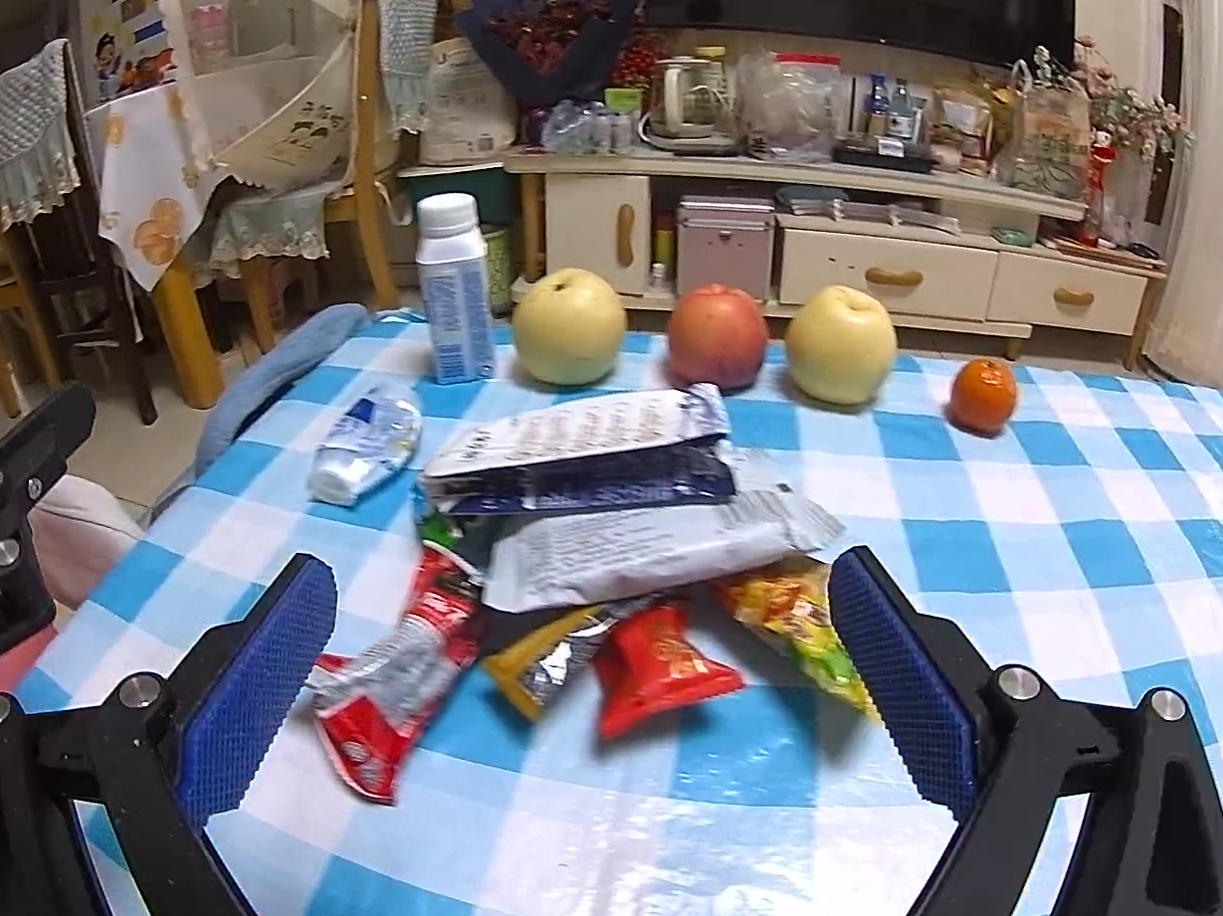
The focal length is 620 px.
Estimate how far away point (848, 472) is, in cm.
34.3
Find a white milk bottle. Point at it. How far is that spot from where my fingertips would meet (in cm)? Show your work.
Where the fingertips would meet: at (593, 555), depth ≈ 12.9 cm
White milk bottle: at (456, 289), depth ≈ 41.5 cm
Ahead = object depth - fingertip depth = 41.5 - 12.9 = 28.6 cm
Right of the fingertips ≈ -9.3 cm
Down from the fingertips ≈ -10.3 cm
Distance = √(ahead² + right² + down²) = √(28.6² + (-9.3)² + (-10.3)²) = 31.8 cm
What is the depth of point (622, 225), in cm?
137.5
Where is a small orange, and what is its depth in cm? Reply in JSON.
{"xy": [985, 395], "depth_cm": 35.3}
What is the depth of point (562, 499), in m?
0.262
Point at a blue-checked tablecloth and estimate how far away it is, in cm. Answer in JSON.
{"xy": [1081, 522], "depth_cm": 27.8}
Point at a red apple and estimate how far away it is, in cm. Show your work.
Position in the image: (715, 335)
Opposite edges: (667, 331), (768, 345)
Span in the image = √((768 - 667)² + (345 - 331)²) = 102 px
Real span ≈ 7.1 cm
Distance from the camera = focal length · real span / span in the image = 620 · 7.1 / 102 = 43.2 cm
